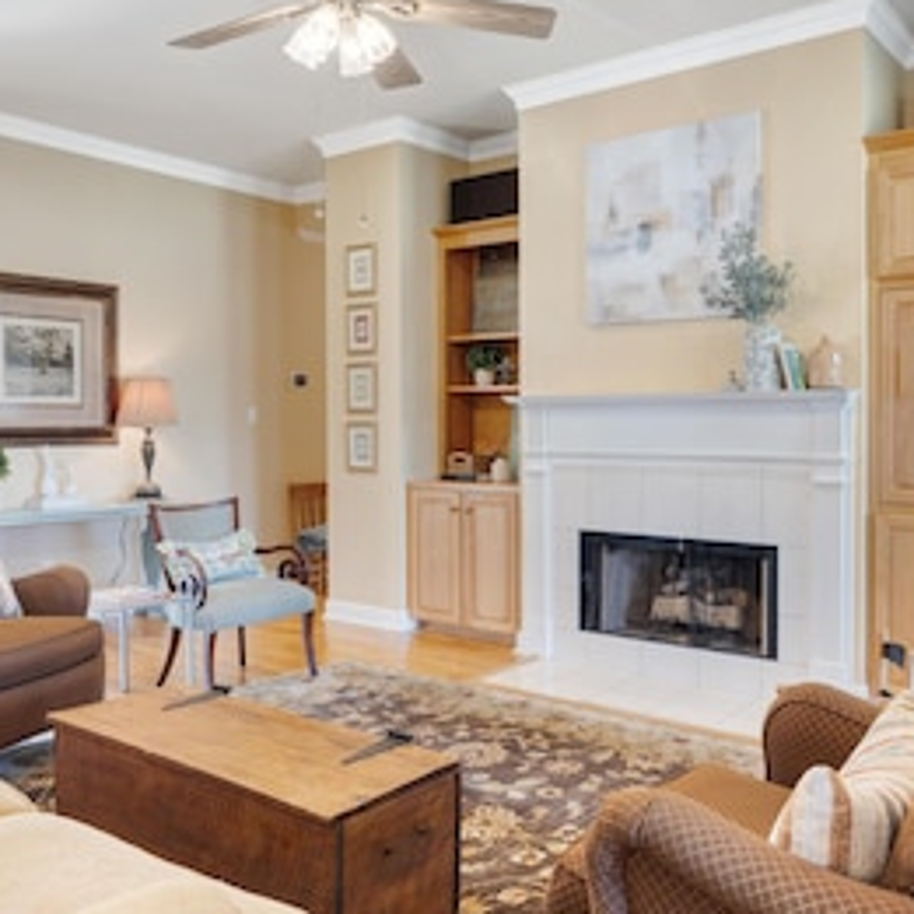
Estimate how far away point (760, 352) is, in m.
4.086
